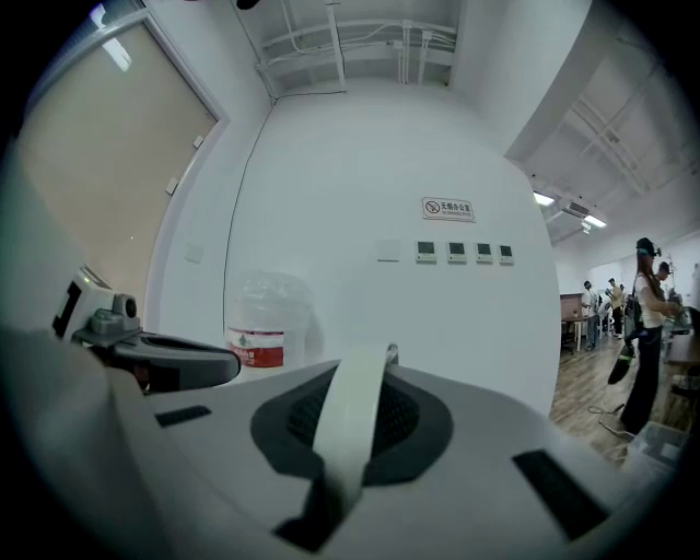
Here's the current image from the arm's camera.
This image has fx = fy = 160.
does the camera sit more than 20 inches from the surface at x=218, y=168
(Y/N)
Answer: Y.
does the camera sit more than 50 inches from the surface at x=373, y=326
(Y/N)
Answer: N.
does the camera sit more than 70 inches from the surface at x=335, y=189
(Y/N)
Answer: N.
